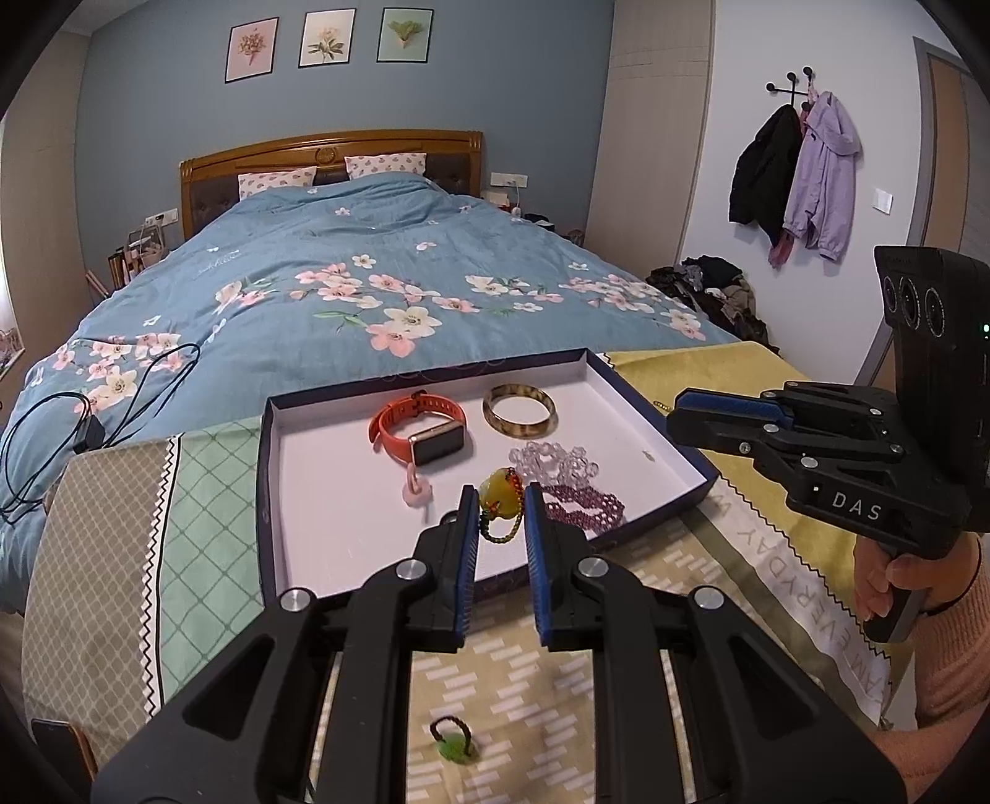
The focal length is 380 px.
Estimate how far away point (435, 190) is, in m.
1.696
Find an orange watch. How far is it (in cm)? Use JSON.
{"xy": [427, 444], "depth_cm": 25.9}
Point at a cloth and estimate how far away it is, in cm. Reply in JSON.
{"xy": [765, 169], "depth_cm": 109.7}
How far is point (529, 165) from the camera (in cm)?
215.1
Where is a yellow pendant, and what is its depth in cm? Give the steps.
Position in the image: (496, 495)
Opposite edges: (489, 475), (505, 518)
Size in the image = sqrt((505 - 489)^2 + (518 - 475)^2) = 46 px
Real size ≈ 1.6 cm
Depth = focal length * real size / size in the image = 380 * 1.6 / 46 = 13.2 cm
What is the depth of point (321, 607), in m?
0.067
